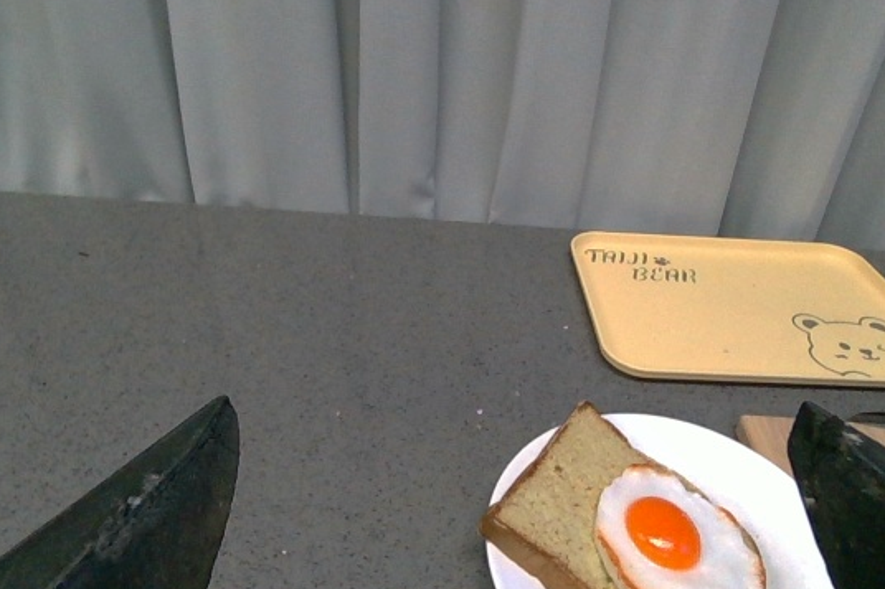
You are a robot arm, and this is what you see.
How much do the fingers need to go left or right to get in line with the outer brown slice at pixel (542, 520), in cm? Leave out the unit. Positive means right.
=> 3.8
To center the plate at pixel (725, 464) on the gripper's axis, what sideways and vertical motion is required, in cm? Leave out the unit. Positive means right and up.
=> [16.8, -23.0]
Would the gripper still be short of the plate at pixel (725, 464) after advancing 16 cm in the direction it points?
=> Yep.
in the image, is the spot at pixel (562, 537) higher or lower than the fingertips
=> Lower.
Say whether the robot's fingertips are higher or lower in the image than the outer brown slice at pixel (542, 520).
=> Higher.
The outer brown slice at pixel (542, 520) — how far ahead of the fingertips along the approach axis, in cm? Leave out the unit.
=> 15.2
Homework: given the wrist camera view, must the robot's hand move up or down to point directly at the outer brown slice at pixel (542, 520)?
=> down
